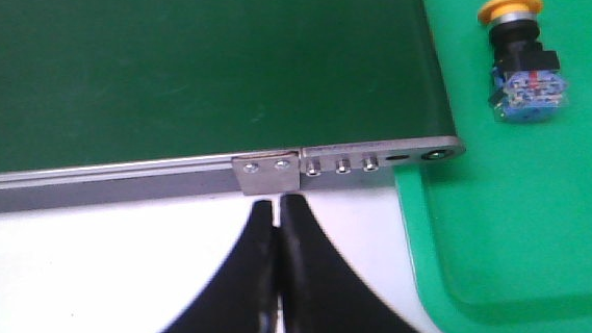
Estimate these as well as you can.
What is the fingertip distance to the green tray at x=508, y=221? In m, please. A rough figure will do.
0.23 m.
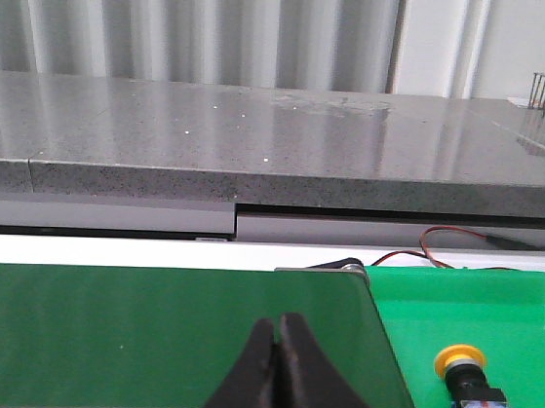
What is the fingertip distance to the green tray at x=526, y=318? In m, please. A rough figure will do.
0.44 m.
